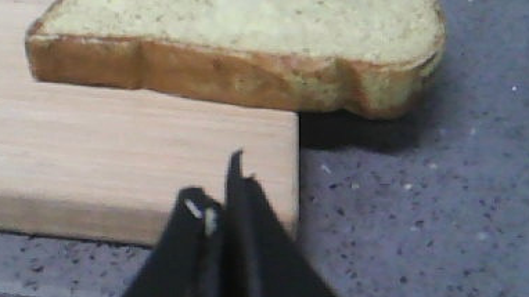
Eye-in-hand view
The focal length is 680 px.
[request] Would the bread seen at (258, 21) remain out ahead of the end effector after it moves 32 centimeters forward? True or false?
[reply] false
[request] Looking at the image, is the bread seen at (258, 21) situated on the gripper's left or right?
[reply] To line up with the bread seen at (258, 21), the gripper must shift right.
